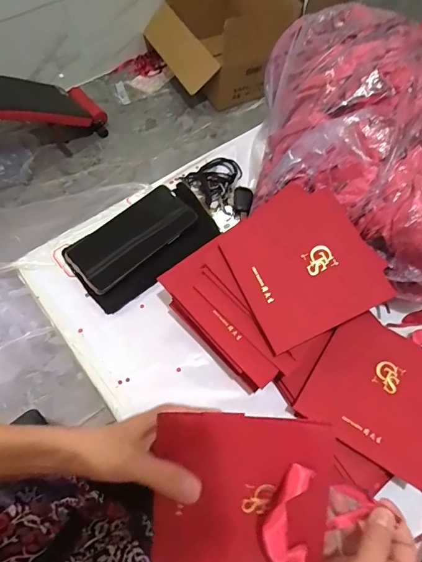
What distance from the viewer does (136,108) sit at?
1.751 m

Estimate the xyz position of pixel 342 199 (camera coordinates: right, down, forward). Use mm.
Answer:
(150, -93, 439)

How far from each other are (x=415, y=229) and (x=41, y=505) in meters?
0.518

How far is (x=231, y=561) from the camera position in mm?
321

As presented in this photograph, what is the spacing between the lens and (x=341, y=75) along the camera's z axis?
0.459 m

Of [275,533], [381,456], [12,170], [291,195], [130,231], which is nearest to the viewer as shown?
[275,533]

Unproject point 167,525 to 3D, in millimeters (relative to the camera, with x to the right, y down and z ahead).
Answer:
(-36, 201, 315)

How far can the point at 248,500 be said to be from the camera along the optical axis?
1.029 feet

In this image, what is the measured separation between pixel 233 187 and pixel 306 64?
18.3 cm

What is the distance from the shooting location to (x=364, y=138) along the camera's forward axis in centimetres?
42.7

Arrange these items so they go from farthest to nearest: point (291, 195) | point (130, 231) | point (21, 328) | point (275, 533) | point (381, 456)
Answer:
point (21, 328) > point (130, 231) > point (291, 195) > point (381, 456) > point (275, 533)

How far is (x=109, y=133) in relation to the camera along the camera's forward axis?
5.489 ft

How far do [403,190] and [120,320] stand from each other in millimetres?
357

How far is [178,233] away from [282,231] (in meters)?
0.150

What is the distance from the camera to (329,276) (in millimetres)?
405

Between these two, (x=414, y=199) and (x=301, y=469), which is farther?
(x=414, y=199)

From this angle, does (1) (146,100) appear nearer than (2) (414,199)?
No

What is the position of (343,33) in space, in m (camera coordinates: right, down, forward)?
(0.173, -0.323, 0.502)

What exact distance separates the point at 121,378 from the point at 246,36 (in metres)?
1.571

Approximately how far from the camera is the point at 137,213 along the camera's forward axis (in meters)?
0.517

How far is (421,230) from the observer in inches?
16.18

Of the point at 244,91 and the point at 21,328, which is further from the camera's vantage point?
the point at 244,91

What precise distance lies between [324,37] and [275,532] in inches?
22.61
